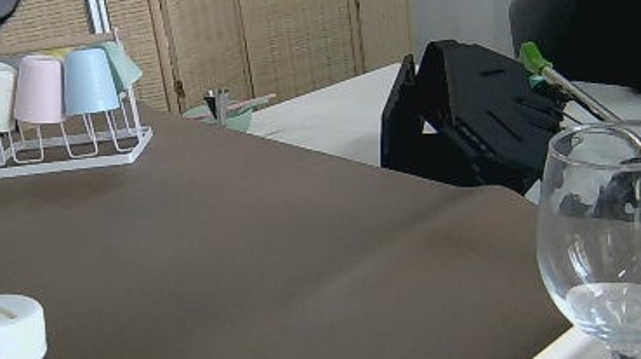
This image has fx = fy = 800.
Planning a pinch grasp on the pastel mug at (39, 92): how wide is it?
Edge to edge, the pastel mug at (39, 92) spans 64 millimetres.
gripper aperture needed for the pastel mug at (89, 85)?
Side to side, the width of the pastel mug at (89, 85) is about 64 millimetres.
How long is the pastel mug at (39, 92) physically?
Along its longest axis, the pastel mug at (39, 92) measures 94 millimetres.
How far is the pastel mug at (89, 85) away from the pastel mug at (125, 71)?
As the crow flies, the pastel mug at (89, 85) to the pastel mug at (125, 71) is 95 millimetres.
